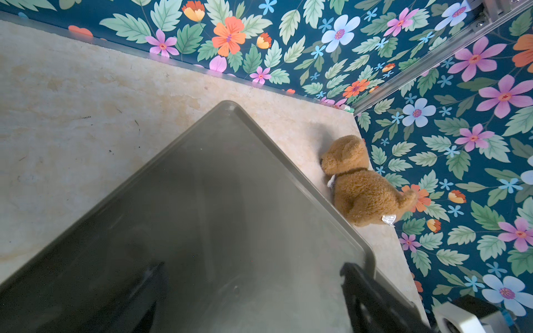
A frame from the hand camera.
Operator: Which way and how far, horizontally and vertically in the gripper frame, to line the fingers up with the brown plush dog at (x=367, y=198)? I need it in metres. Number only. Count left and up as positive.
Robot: -0.251, -0.161
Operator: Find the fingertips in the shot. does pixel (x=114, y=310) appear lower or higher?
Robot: lower
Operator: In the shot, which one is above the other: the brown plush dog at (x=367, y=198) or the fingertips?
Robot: the brown plush dog at (x=367, y=198)
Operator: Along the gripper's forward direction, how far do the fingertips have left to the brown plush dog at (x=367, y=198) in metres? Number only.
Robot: 0.286
